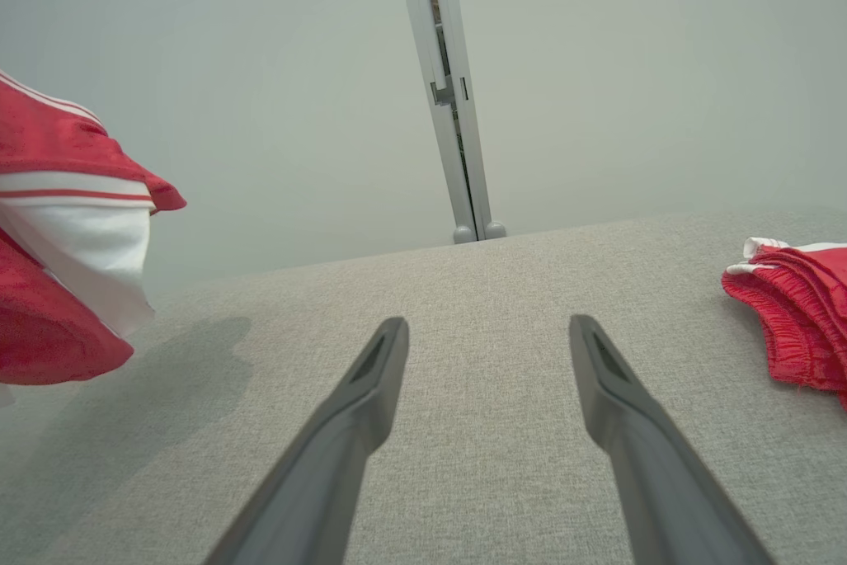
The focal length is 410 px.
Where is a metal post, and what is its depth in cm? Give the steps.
Location: (454, 124)
Endpoints: (433, 123), (476, 114)
Size in pixels = sqrt((476 - 433)^2 + (123 - 114)^2) = 44 px
Physical size: about 7.7 cm
Distance = focal length * physical size / size in pixels = 410 * 7.7 / 44 = 71.8 cm
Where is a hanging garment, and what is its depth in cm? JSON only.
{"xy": [38, 248], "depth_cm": 21.0}
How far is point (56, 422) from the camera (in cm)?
31.5
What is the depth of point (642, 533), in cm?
6.5
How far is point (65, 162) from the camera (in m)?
0.21
